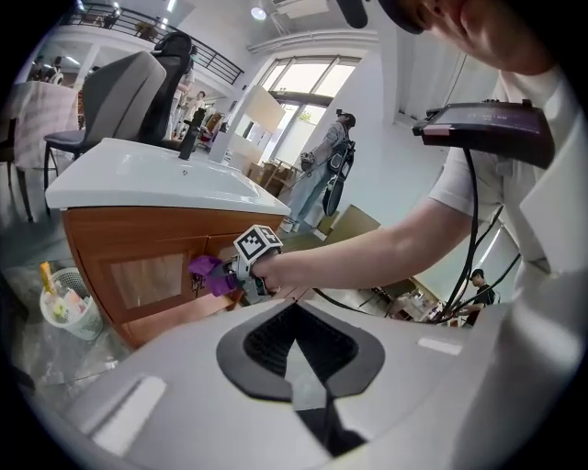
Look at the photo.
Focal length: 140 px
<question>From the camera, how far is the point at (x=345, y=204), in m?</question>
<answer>2.464 metres</answer>
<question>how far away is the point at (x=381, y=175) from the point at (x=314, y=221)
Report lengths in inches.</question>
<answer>59.1 inches</answer>
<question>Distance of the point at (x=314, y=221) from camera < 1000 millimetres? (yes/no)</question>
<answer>no</answer>
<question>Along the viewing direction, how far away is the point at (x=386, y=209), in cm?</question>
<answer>216.8 centimetres</answer>
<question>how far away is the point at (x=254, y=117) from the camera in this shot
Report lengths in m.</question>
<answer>2.430 metres</answer>
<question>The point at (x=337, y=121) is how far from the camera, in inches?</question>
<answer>51.5 inches</answer>
